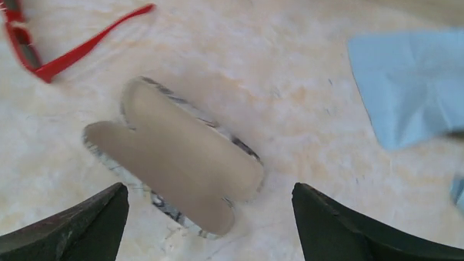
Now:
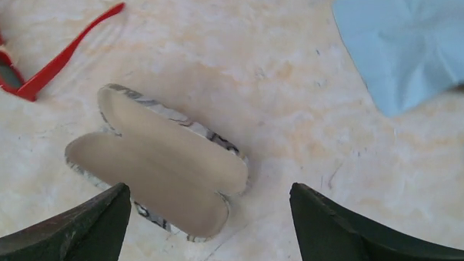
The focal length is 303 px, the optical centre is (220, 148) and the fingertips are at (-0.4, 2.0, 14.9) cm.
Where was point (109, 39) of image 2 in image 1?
[134, 36]
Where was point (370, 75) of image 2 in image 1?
[374, 110]
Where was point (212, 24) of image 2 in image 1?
[236, 39]
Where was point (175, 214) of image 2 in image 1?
[190, 209]
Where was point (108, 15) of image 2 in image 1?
[137, 13]
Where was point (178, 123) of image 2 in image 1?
[205, 123]
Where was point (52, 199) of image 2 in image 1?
[54, 183]
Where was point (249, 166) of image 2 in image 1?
[263, 173]
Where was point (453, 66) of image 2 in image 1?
[450, 115]
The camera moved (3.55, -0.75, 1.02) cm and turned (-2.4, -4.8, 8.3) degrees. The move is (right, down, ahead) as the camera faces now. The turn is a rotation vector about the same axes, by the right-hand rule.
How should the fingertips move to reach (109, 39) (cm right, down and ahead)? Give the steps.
Same point in image 1: (134, 36)
Lens distortion: small
Corrected for the turn = (134, 36) rotated by (2.4, 4.8, -8.3) degrees = (144, 36)
Parallax in x = 144 - 109 = 35 px
Pixels from centre = 144 - 220 = -76 px
Depth = (focal length * move right - pixels from centre * move ahead) / parallax = (303 * 3.55 - (-76) * 1.02) / 35 = (1075.65 - (-77.52)) / 35 = 1153.17 / 35 = 32.9 cm
Right of the camera = (x - centre x) * depth / focal length = (109 - 220) * 32.9 / 303 = -12.1 cm
Down from the camera = (y - centre y) * depth / focal length = (39 - 148) * 32.9 / 303 = -11.8 cm
From the fingertips = (right, down, depth) - fingertips = (-12.1, -11.8, 32.9) - (-0.4, 2.0, 14.9) = (-11.7, -13.8, 18.0) cm
Between the fingers? no
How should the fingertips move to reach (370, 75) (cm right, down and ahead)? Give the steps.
Same point in image 1: (374, 110)
Lens distortion: small
Corrected for the turn = (374, 110) rotated by (2.4, 4.8, -8.3) degrees = (400, 70)
Parallax in x = 400 - 370 = 30 px
Pixels from centre = 400 - 220 = 180 px
Depth = (focal length * move right - pixels from centre * move ahead) / parallax = (303 * 3.55 - 180 * 1.02) / 30 = (1075.65 - 183.6) / 30 = 892.05 / 30 = 29.7 cm
Right of the camera ≈ 14.9 cm
Down from the camera ≈ -7.3 cm
From the fingertips = (right, down, depth) - fingertips = (14.9, -7.3, 29.7) - (-0.4, 2.0, 14.9) = (15.3, -9.3, 14.8) cm
Between the fingers? no
